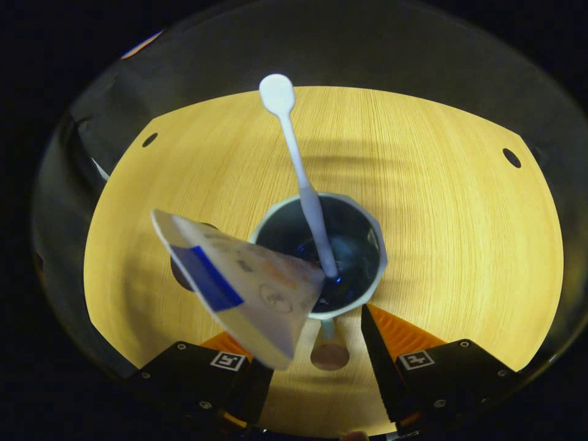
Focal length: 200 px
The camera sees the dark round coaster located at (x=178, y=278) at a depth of 213 millimeters.
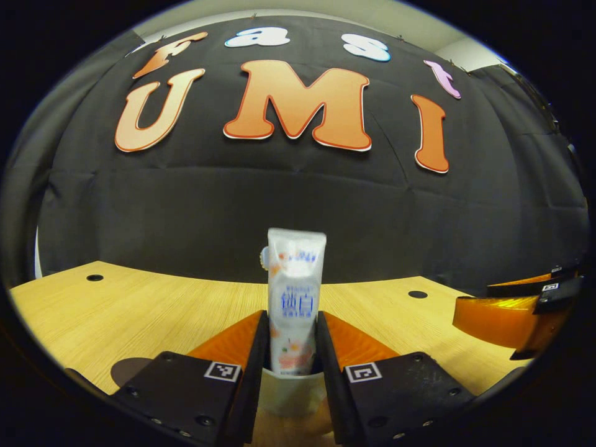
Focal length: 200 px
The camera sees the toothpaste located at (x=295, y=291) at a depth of 122 millimeters.
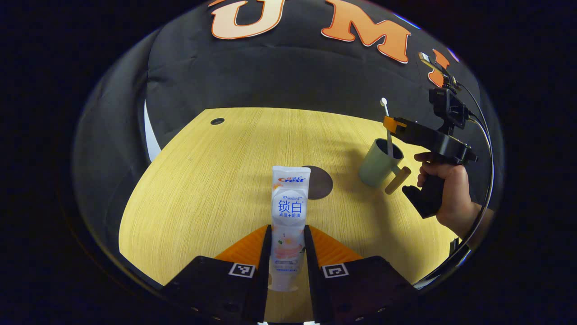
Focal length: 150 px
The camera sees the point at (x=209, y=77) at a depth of 424 millimeters.
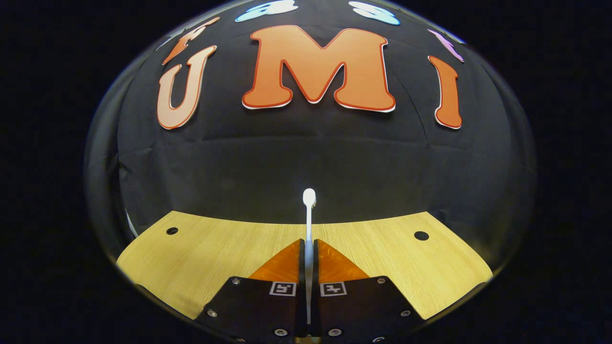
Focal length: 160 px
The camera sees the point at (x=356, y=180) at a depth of 386 millimeters.
